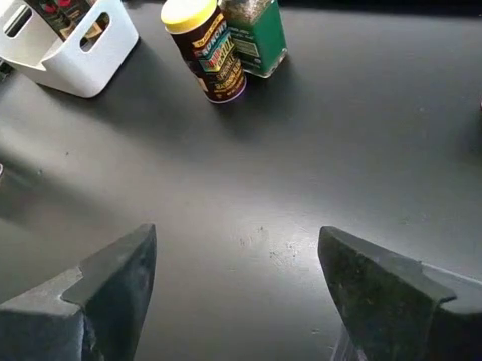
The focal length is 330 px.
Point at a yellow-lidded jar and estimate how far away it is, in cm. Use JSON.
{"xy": [192, 18], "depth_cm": 27.9}
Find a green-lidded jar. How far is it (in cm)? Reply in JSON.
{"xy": [252, 15], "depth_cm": 29.8}
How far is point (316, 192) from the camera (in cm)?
28.5
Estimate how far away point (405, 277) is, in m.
0.069
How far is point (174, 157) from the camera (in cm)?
36.3
